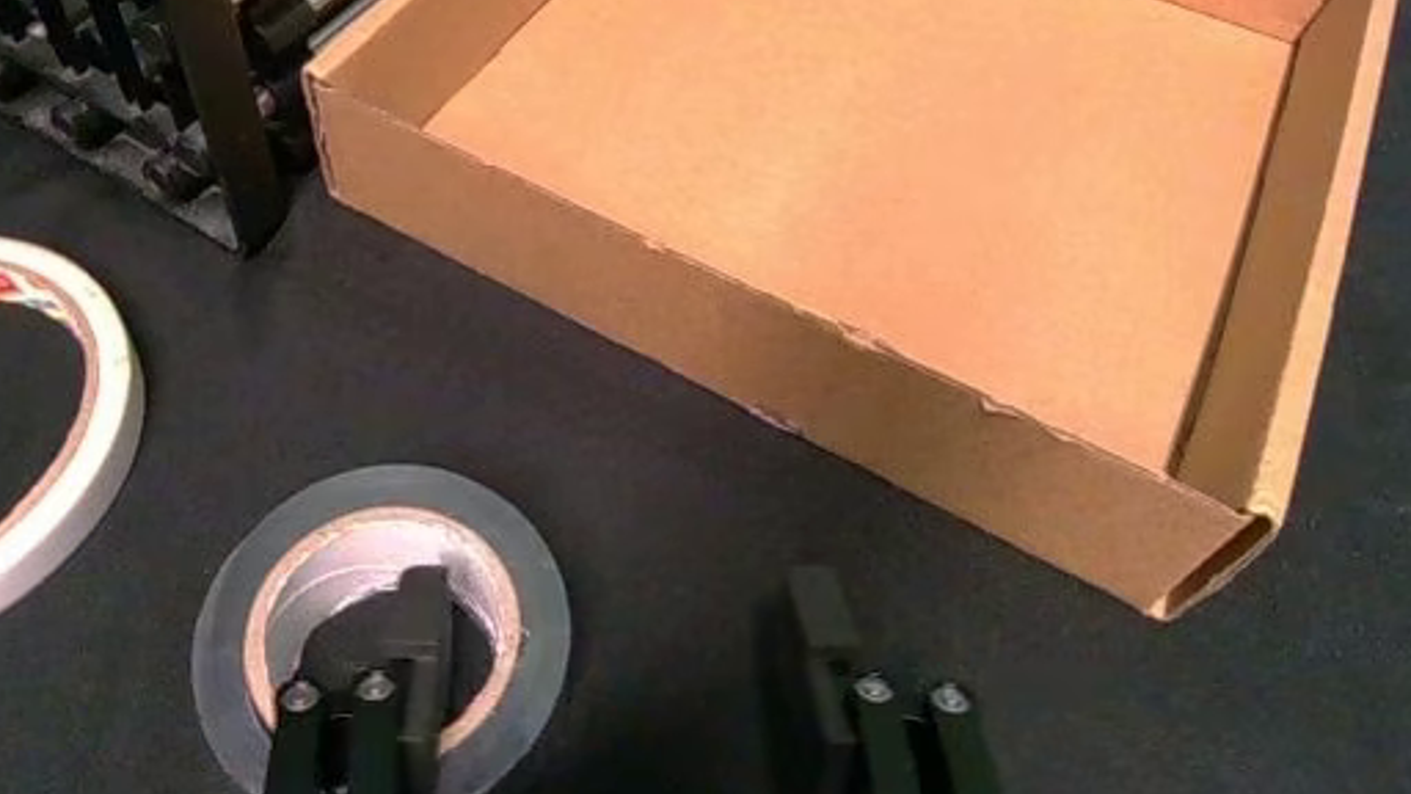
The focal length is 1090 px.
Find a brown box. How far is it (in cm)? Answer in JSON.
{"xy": [932, 119], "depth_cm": 28.5}
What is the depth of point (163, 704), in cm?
18.7
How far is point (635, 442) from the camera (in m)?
0.222
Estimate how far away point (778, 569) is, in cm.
20.6
